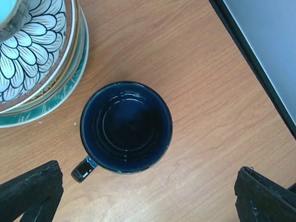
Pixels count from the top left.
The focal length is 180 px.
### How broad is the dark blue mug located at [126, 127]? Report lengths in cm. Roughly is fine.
9 cm

